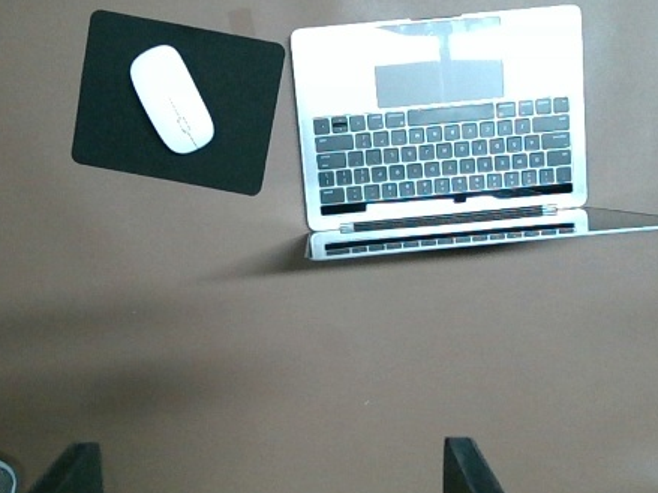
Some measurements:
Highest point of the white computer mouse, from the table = 2.5 centimetres
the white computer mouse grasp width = 5.5 centimetres
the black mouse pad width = 20.5 centimetres
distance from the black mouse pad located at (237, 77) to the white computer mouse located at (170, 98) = 7.4 centimetres
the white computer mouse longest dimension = 11.0 centimetres
